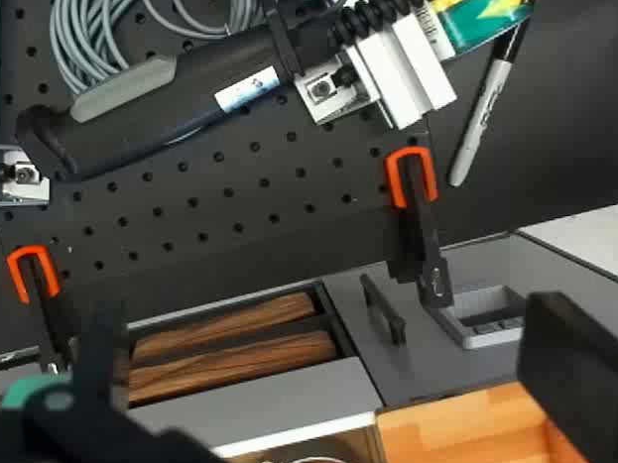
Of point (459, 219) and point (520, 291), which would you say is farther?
point (520, 291)

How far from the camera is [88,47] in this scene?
1.555ft

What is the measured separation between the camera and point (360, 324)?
97.8cm

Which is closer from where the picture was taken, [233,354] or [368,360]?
[368,360]

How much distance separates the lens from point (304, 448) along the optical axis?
0.785 metres

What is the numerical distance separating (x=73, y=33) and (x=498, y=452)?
0.547 metres

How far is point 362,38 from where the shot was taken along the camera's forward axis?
46.5cm

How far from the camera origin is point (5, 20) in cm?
47.6

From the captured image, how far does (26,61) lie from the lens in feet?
1.579

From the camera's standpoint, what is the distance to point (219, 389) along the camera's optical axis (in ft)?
2.858

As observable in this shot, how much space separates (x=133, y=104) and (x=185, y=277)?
132mm

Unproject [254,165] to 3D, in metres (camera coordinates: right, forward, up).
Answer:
(-0.039, 0.506, 0.046)

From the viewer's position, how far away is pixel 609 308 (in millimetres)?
862

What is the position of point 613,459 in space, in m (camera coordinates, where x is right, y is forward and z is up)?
(0.055, 0.141, -0.042)

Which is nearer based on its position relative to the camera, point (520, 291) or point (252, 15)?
point (252, 15)

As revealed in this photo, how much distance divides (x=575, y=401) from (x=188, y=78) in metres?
0.362

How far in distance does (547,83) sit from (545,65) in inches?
0.47

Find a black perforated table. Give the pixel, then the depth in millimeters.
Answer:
(208,215), 511 millimeters
